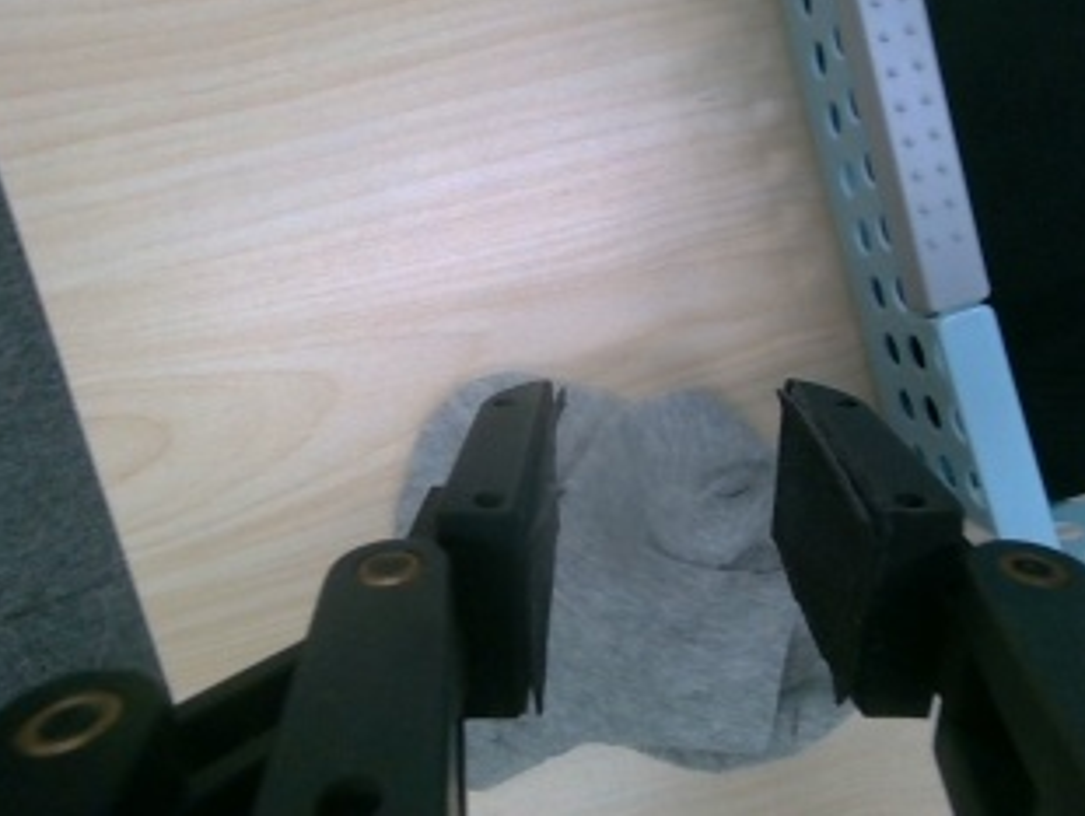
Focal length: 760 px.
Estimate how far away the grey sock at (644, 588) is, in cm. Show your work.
Physical size ≈ 10.5 cm
Edge pixels: (629, 402), (659, 758)
Size in the image = √((659 − 629)² + (758 − 402)²) = 357 px
Distance from the camera = focal length × physical size ÷ size in the image = 760 × 10.5 ÷ 357 = 22.4 cm
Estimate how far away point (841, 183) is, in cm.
19.9
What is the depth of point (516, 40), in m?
0.20
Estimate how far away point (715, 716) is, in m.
0.22
